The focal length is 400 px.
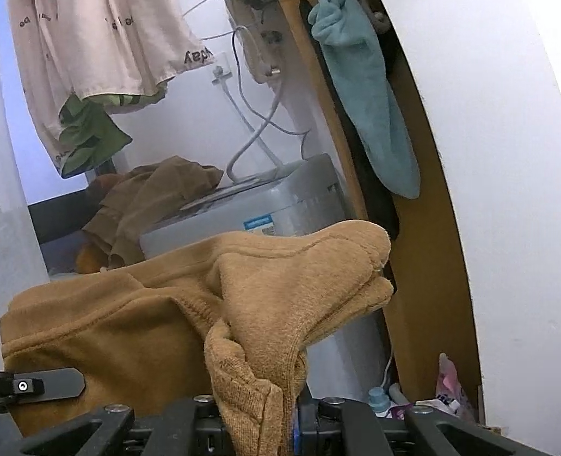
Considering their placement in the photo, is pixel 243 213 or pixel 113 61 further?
pixel 243 213

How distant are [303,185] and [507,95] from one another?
0.520 metres

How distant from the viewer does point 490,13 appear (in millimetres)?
520

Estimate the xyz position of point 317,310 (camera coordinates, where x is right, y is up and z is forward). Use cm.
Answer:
(1.1, -2.5, 12.1)

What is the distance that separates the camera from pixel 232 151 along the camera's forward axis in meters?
1.338

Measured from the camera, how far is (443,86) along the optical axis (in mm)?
584

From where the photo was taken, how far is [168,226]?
984mm

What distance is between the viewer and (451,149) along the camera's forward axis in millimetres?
605

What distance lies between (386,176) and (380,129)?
11.7cm

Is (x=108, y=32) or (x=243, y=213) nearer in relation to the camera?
(x=108, y=32)

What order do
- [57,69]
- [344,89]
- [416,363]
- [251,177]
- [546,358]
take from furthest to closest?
[251,177], [416,363], [344,89], [57,69], [546,358]

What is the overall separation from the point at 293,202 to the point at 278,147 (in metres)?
0.432

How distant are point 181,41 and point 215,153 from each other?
0.721m

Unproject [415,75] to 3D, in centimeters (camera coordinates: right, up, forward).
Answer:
(21.7, 25.1, 59.7)

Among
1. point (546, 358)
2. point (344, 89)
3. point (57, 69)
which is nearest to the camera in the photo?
point (546, 358)

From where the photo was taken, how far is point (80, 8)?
63.7 cm

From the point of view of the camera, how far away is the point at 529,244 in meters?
0.585

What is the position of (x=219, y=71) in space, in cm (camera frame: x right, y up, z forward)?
(-20.7, 55.1, 132.3)

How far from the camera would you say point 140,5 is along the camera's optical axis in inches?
25.56

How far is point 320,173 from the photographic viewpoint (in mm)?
1082

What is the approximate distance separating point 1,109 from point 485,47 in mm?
1308

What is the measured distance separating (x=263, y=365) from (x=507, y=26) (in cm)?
66.0

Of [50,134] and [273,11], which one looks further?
[273,11]
